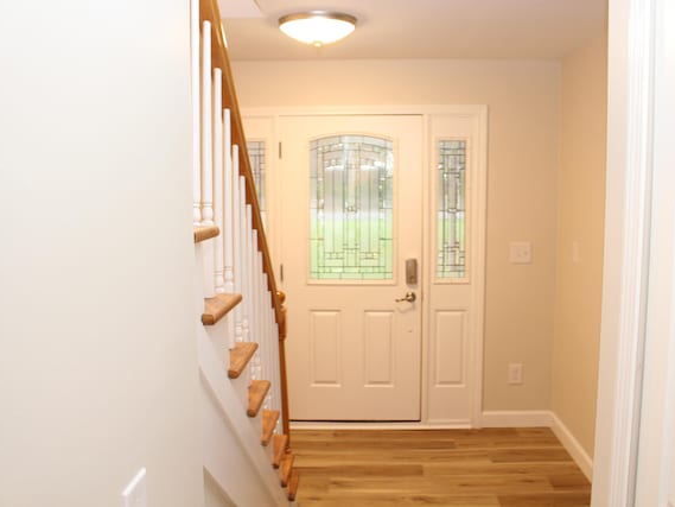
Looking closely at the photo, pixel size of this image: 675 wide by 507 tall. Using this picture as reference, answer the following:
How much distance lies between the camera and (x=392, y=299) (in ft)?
13.0

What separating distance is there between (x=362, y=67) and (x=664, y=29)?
2.90 metres

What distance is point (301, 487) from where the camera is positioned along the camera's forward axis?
324cm

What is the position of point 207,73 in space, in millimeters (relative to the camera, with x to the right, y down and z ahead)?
(-308, -427, 1401)

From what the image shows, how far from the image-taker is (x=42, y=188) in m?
0.62

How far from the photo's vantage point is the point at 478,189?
12.6 ft

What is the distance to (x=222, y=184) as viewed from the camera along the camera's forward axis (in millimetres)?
1563

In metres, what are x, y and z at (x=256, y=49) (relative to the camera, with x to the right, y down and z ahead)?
(-0.48, -1.21, 3.51)

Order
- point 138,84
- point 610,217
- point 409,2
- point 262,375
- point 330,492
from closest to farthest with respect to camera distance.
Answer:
point 138,84, point 610,217, point 262,375, point 409,2, point 330,492

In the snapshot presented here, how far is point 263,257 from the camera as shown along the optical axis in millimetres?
2136

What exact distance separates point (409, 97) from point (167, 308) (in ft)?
10.3

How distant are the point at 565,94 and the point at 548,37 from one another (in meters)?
0.60

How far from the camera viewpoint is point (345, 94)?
3834mm

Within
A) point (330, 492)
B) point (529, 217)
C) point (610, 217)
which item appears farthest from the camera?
point (529, 217)

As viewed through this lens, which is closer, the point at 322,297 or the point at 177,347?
the point at 177,347

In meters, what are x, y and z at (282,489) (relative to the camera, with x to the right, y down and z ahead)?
(-0.23, 0.98, 2.46)

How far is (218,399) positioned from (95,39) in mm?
892

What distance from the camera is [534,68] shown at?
3.74 m

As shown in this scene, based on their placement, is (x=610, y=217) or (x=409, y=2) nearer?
(x=610, y=217)

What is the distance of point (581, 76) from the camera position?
3382mm

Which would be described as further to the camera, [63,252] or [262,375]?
[262,375]

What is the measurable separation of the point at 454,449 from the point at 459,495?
56 cm

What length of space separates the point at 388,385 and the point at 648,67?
319 centimetres
